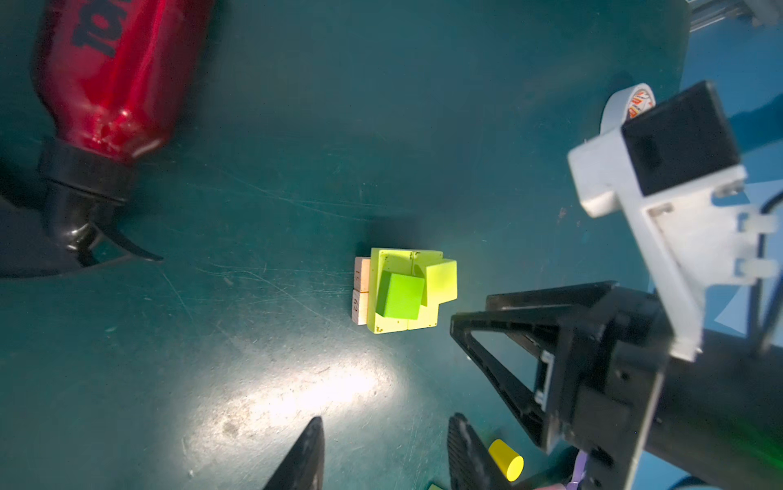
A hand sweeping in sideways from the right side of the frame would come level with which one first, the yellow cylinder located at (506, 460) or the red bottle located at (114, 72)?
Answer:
the yellow cylinder
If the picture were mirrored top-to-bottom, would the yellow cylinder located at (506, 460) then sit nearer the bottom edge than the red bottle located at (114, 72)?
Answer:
no
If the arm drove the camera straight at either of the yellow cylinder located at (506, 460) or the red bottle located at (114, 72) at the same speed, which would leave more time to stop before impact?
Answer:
the yellow cylinder
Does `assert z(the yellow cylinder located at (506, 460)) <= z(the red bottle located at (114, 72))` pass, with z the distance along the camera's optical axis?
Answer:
no
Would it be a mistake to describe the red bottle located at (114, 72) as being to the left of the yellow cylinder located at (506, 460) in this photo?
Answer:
no
